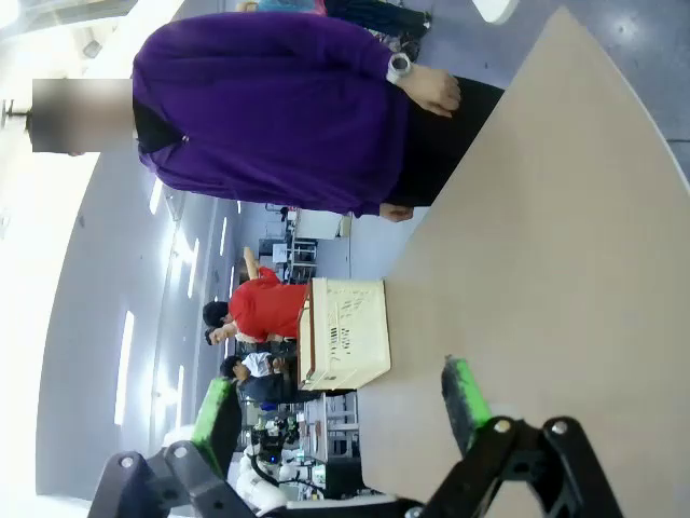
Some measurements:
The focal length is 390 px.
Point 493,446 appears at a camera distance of 93 mm.
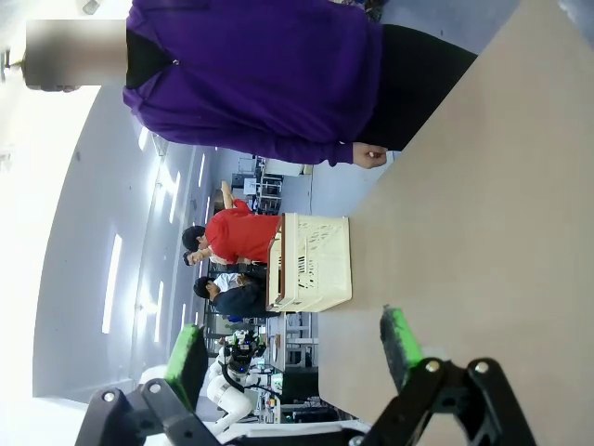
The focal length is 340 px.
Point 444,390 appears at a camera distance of 95 mm.
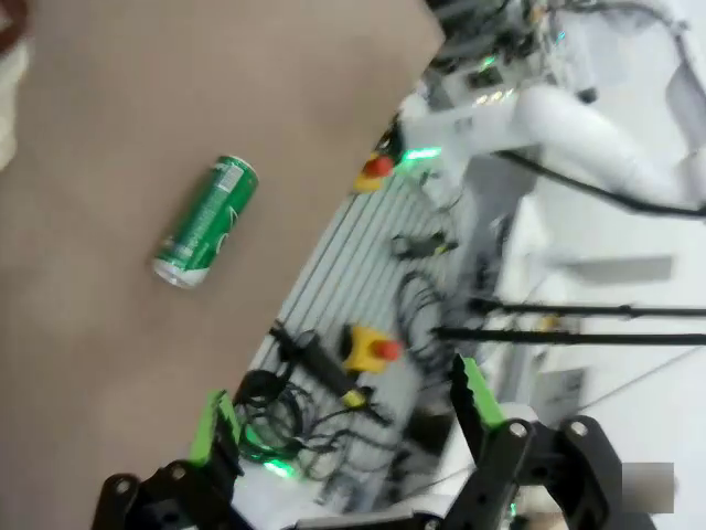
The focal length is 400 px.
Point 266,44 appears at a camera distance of 445 mm.
